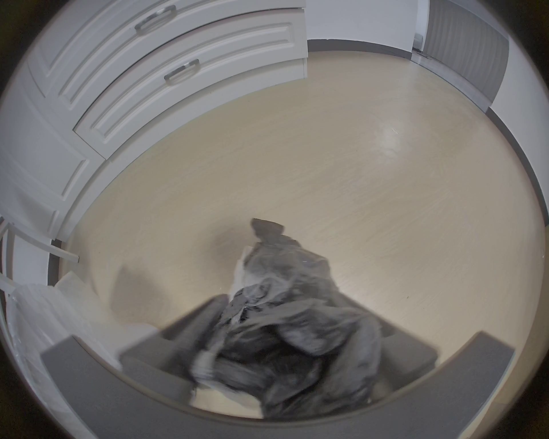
(1) Please report the distance between the lens and the point at (245,224). Report lengths in inches.
Solution: 8.9
(2) Estimate the distance between the camera and the point at (155,321). Report lengths in inches.
Solution: 7.3
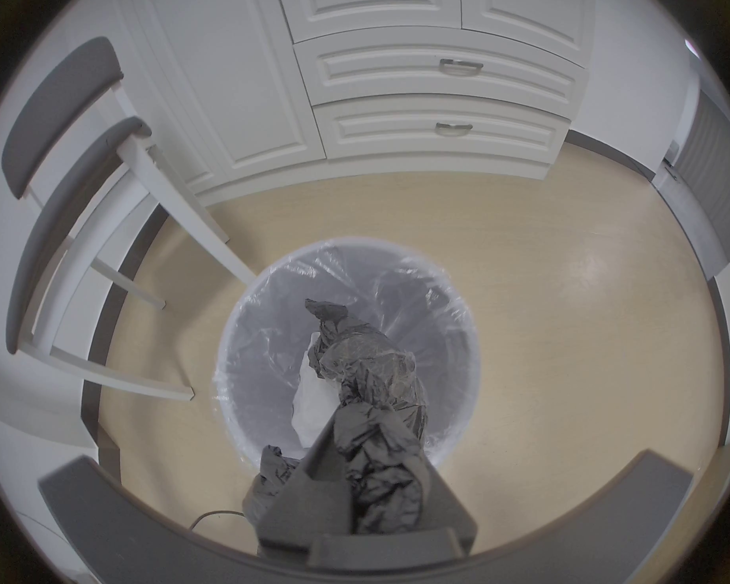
(3) Please report the distance between the lens and the point at (233,288). Report lengths in inches.
Solution: 20.0
(4) Estimate the distance between the camera and the point at (189,181). Report lengths in inches.
Solution: 24.3
